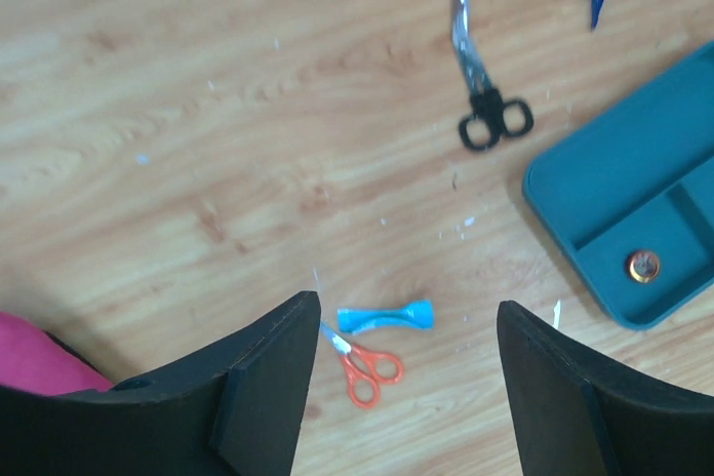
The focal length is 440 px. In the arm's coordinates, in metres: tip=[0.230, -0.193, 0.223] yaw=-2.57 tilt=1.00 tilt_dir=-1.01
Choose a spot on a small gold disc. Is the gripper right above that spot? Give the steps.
Small gold disc: pixel (641, 265)
Spot straight below the gripper: (406, 306)
Gap right in the picture ≈ 0.190 m
Gap up in the picture ≈ 0.036 m
Picture right, in the arm's axes = (cos(yaw), sin(yaw)) = (cos(-2.57), sin(-2.57)) = (-0.841, -0.541)
Picture up, in the arm's axes = (-sin(yaw), cos(yaw)) = (0.541, -0.841)
Move = gap right × picture right + gap up × picture up = 0.190 × (-0.841, -0.541) + 0.036 × (0.541, -0.841) = (-0.140, -0.133) m
New position = tip + move = (0.230, -0.193) + (-0.140, -0.133) = (0.090, -0.326) m
Length of the move = √((-0.140)² + (-0.133)²) = 0.193 m
Lined up (within 0.02 m)? 0.193 ≥ 0.02, so no
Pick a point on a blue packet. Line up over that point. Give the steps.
Blue packet: pixel (385, 317)
Spot straight below the gripper: (406, 306)
Gap right in the picture ≈ -0.017 m
Gap up in the picture ≈ -0.008 m
Picture right, in the arm's axes = (cos(yaw), sin(yaw)) = (cos(-2.57), sin(-2.57)) = (-0.841, -0.541)
Picture up, in the arm's axes = (-sin(yaw), cos(yaw)) = (0.541, -0.841)
Move = gap right × picture right + gap up × picture up = -0.017 × (-0.841, -0.541) + (-0.008) × (0.541, -0.841) = (0.010, 0.016) m
New position = tip + move = (0.230, -0.193) + (0.010, 0.016) = (0.240, -0.177) m
Length of the move = √(0.010² + 0.016²) = 0.019 m
Lined up to begin with (within 0.02 m)? 0.019 < 0.02, so yes
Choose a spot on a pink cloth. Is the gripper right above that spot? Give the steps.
Pink cloth: pixel (7, 350)
Spot straight below the gripper: (406, 306)
Gap right in the picture ≈ -0.270 m
Gap up in the picture ≈ -0.034 m
Picture right, in the arm's axes = (cos(yaw), sin(yaw)) = (cos(-2.57), sin(-2.57)) = (-0.841, -0.541)
Picture up, in the arm's axes = (-sin(yaw), cos(yaw)) = (0.541, -0.841)
Move = gap right × picture right + gap up × picture up = -0.270 × (-0.841, -0.541) + (-0.034) × (0.541, -0.841) = (0.209, 0.175) m
New position = tip + move = (0.230, -0.193) + (0.209, 0.175) = (0.439, -0.018) m
Length of the move = √(0.209² + 0.175²) = 0.273 m
Lined up (within 0.02 m)? 0.273 ≥ 0.02, so no
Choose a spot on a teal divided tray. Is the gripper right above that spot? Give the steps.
Teal divided tray: pixel (675, 154)
Spot straight below the gripper: (406, 306)
Gap right in the picture ≈ 0.224 m
Gap up in the picture ≈ 0.130 m
Picture right, in the arm's axes = (cos(yaw), sin(yaw)) = (cos(-2.57), sin(-2.57)) = (-0.841, -0.541)
Picture up, in the arm's axes = (-sin(yaw), cos(yaw)) = (0.541, -0.841)
Move = gap right × picture right + gap up × picture up = 0.224 × (-0.841, -0.541) + 0.130 × (0.541, -0.841) = (-0.118, -0.231) m
New position = tip + move = (0.230, -0.193) + (-0.118, -0.231) = (0.112, -0.424) m
Length of the move = √((-0.118)² + (-0.231)²) = 0.259 m
Lined up (within 0.02 m)? 0.259 ≥ 0.02, so no
